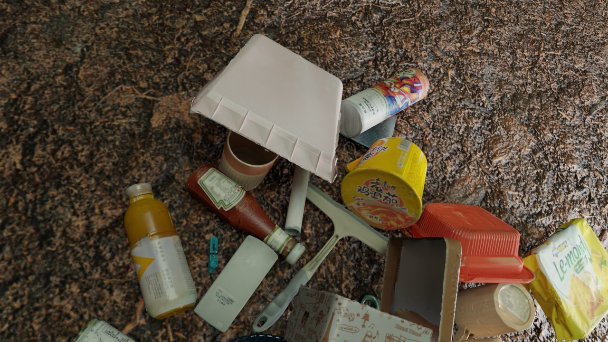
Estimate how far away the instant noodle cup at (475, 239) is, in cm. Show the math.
Edges: (431, 202), (526, 283)
Actual span parallel to the image plane ~ 20.6 cm
Span in pixels = sqrt((526 - 431)**2 + (283 - 202)**2) = 125 px
Focal length ~ 440 px
Depth = focal length * actual span / span in pixels = 440 * 20.6 / 125 = 72.5 cm
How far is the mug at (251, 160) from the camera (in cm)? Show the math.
Edges: (223, 144), (270, 168)
Actual span parallel to the image plane ~ 8.4 cm
Span in pixels = sqrt((270 - 223)**2 + (168 - 144)**2) = 53 px
Depth = focal length * actual span / span in pixels = 440 * 8.4 / 53 = 69.7 cm
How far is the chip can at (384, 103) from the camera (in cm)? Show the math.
Edges: (339, 128), (427, 78)
Actual span parallel to the image plane ~ 19.2 cm
Span in pixels = sqrt((427 - 339)**2 + (128 - 78)**2) = 101 px
Depth = focal length * actual span / span in pixels = 440 * 19.2 / 101 = 83.6 cm
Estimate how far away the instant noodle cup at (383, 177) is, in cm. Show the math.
Edges: (384, 137), (384, 229)
Actual span parallel to the image plane ~ 15.8 cm
Span in pixels = 229 - 137 = 92 px
Depth = focal length * actual span / span in pixels = 440 * 15.8 / 92 = 75.6 cm
